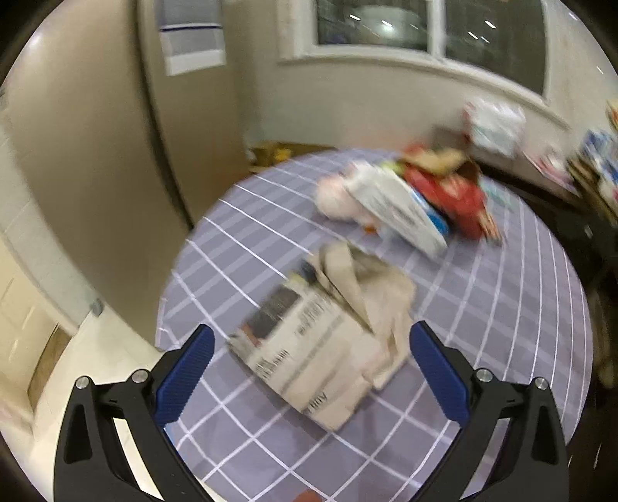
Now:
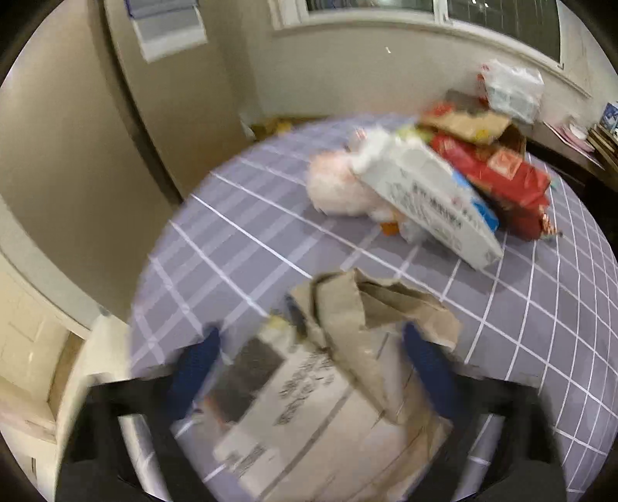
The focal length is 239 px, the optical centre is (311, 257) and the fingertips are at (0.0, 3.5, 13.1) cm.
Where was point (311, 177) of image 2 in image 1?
[318, 192]
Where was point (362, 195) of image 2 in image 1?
[353, 206]
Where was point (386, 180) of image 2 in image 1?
[369, 197]
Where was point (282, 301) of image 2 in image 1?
[298, 266]
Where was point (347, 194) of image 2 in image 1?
[343, 204]
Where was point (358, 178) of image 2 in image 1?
[351, 195]
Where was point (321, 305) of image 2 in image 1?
[327, 262]
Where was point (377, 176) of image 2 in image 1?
[363, 194]
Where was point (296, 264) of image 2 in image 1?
[306, 248]
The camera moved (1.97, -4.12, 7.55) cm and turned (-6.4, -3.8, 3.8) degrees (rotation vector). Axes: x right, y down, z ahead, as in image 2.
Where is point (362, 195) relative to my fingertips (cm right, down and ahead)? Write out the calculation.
Match in image 1: (353, 206)
Lens distortion: small
Corrected for the turn = (353, 206) rotated by (6.4, 3.8, -3.8) degrees = (367, 173)
Shift in y = 173 - 195 = -22 px
Pixels from centre = 173 - 257 = -84 px
Depth = (focal length * move down - pixels from centre * move ahead) / shift = (239 * (-4.12) - (-84) * 7.55) / (-22) = (-984.68 - (-634.2)) / (-22) = -350.48 / (-22) = 15.9 cm
Right of the camera ~ 3.6 cm
Down from the camera ~ -4.3 cm
From the fingertips = (right, down, depth) - fingertips = (3.6, -4.3, 15.9) - (0.0, 3.5, 13.1) = (3.6, -7.8, 2.8) cm
Would closing now pinch that exact spot? no
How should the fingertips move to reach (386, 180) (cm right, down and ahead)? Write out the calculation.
Match in image 1: (369, 197)
Lens distortion: small
Corrected for the turn = (369, 197) rotated by (6.4, 3.8, -3.8) degrees = (383, 162)
Shift in y = 162 - 180 = -18 px
Pixels from centre = 162 - 257 = -95 px
Depth = (focal length * move down - pixels from centre * move ahead) / shift = (239 * (-4.12) - (-95) * 7.55) / (-18) = (-984.68 - (-717.25)) / (-18) = -267.43 / (-18) = 14.9 cm
Right of the camera ~ 5.1 cm
Down from the camera ~ -5.2 cm
From the fingertips = (right, down, depth) - fingertips = (5.1, -5.2, 14.9) - (0.0, 3.5, 13.1) = (5.1, -8.7, 1.8) cm
Would closing now pinch that exact spot? no
